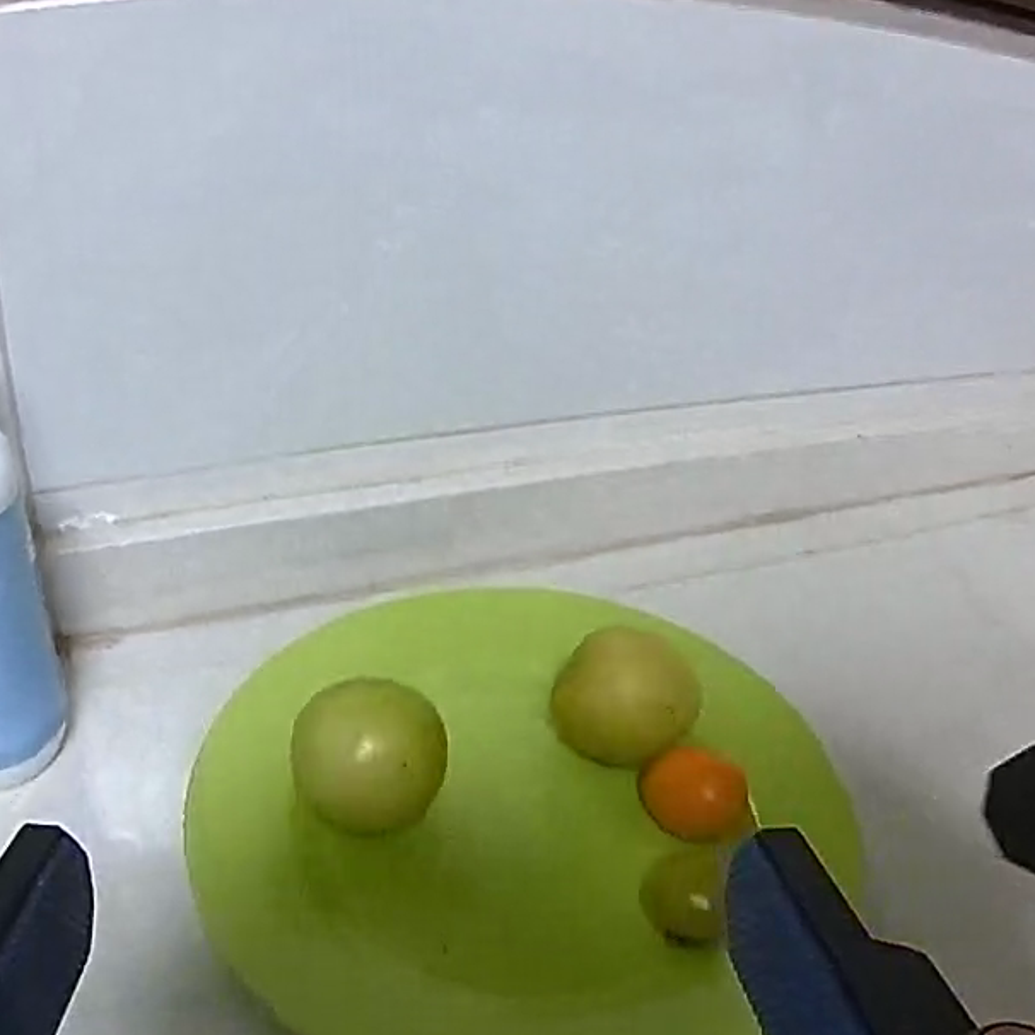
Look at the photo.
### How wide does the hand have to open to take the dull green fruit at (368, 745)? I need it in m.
0.049

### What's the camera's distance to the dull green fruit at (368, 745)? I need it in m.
0.320

